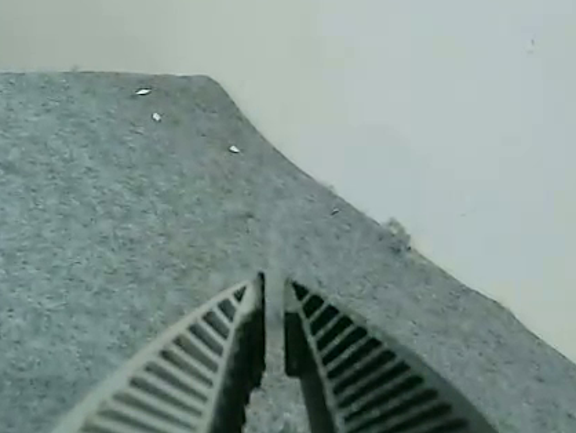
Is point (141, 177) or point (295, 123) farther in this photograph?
point (295, 123)

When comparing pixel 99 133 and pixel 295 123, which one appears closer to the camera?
pixel 99 133

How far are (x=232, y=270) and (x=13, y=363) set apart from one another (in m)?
0.107

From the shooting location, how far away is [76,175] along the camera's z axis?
0.338 meters

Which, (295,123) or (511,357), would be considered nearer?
(511,357)

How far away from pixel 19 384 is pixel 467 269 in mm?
363

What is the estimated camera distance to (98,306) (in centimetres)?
27.4

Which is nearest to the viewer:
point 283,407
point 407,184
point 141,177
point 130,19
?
point 283,407

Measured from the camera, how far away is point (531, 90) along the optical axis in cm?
44.0

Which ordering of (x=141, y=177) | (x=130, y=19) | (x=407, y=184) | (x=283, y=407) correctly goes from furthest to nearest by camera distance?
(x=130, y=19)
(x=407, y=184)
(x=141, y=177)
(x=283, y=407)

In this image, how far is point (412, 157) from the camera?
20.17 inches

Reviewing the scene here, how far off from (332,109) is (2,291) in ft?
1.132

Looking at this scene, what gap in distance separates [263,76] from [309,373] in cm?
50.2

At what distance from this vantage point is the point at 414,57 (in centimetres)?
49.1

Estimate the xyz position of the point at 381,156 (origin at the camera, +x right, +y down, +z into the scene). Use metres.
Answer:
(0.080, -0.052, 0.530)

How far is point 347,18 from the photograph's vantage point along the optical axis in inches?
20.43

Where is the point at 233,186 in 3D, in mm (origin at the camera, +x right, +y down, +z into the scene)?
(-32, -18, 376)

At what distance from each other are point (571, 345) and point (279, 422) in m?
0.309

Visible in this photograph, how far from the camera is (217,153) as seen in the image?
0.398m

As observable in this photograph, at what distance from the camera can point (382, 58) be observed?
509mm

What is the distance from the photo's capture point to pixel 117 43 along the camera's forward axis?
0.698 meters

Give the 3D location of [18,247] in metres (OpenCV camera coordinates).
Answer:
(-0.118, 0.013, 0.289)

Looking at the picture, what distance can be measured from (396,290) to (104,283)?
0.159 metres
